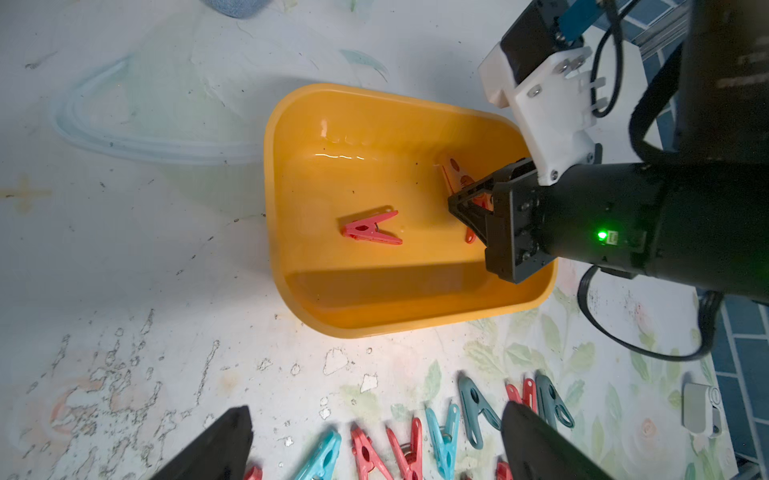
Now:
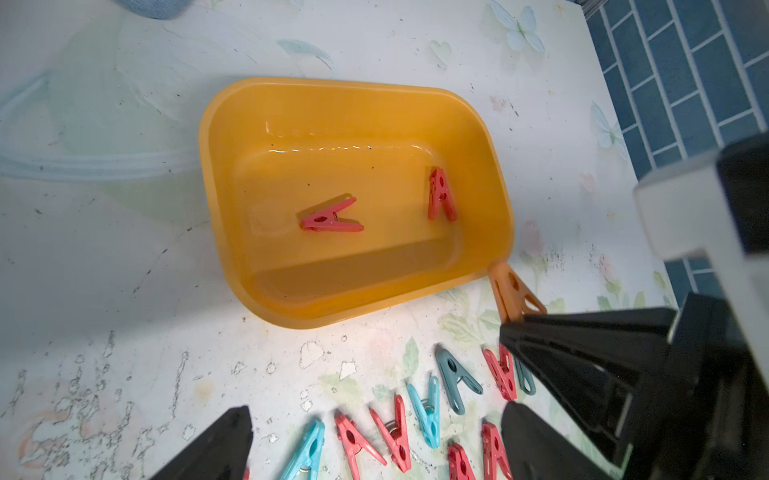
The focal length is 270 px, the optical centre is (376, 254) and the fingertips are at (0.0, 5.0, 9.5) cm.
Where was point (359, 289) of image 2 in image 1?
[390, 302]
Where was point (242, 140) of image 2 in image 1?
[298, 141]
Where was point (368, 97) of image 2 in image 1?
[424, 114]
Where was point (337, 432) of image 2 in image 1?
[352, 446]
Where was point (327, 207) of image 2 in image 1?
[369, 216]
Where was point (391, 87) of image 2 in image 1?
[450, 108]
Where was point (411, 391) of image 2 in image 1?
[430, 415]
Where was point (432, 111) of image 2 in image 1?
[484, 135]
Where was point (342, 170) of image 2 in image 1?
[387, 181]
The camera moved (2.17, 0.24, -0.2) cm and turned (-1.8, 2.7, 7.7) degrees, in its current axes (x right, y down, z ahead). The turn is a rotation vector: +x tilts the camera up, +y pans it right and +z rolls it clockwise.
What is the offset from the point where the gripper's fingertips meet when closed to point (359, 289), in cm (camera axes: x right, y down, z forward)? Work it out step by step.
In image 1: (390, 302)
Lens distortion: small
Without the rotation = (390, 302) rotated by (1.8, -2.7, -7.7) degrees = (383, 292)
Disparity in x = 383 - 359 = 24 px
Pixels from centre = 383 - 376 = 7 px
Depth = (focal length · move right - pixels from centre · move ahead) / disparity = (270 · 2.17 - 7 · (-0.2)) / 24 = (585.9 - (-1.4)) / 24 = 587.3 / 24 = 24.5 cm
Right of the camera ≈ -1.6 cm
Down from the camera ≈ 2.9 cm
Offset = (right, down, depth) - fingertips = (-1.6, 2.9, 24.5) - (0.0, 5.0, 9.5) = (-1.6, -2.1, 15.0) cm
Between the fingers? no
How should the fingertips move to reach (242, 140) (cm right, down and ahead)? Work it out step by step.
In image 1: (298, 141)
Lens distortion: small
Without the rotation = (298, 141) rotated by (1.8, -2.7, -7.7) degrees = (267, 142)
Disparity in x = 267 - 242 = 25 px
Pixels from centre = 267 - 376 = -109 px
Depth = (focal length · move right - pixels from centre · move ahead) / disparity = (270 · 2.17 - (-109) · (-0.2)) / 25 = (585.9 - 21.8) / 25 = 564.1 / 25 = 22.6 cm
Right of the camera ≈ -11.2 cm
Down from the camera ≈ -9.0 cm
Offset = (right, down, depth) - fingertips = (-11.2, -9.0, 22.6) - (0.0, 5.0, 9.5) = (-11.2, -14.0, 13.1) cm
Between the fingers? no
